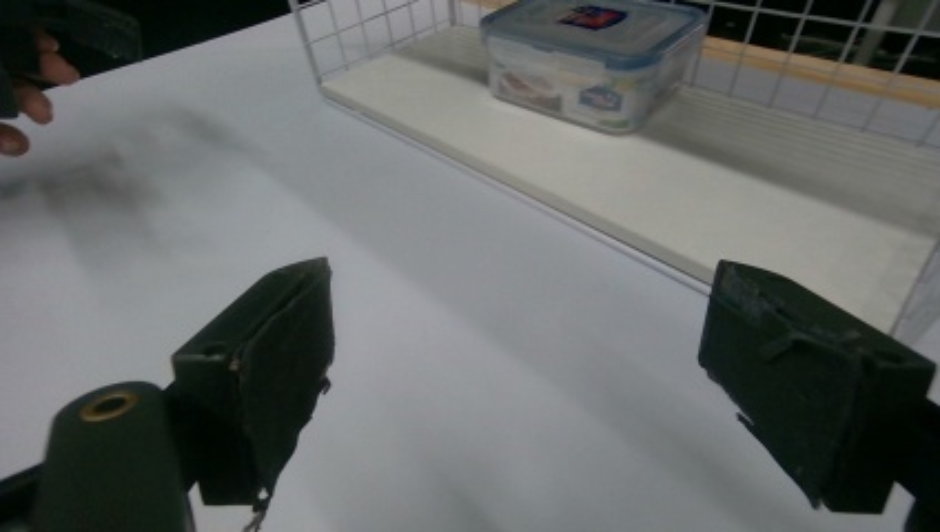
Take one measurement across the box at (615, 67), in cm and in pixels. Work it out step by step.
Physical span ≈ 12.0 cm
Edge pixels: (491, 67), (683, 67)
Span in the image = 683 - 491 = 192 px
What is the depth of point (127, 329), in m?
0.233
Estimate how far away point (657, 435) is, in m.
0.175
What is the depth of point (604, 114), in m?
0.286
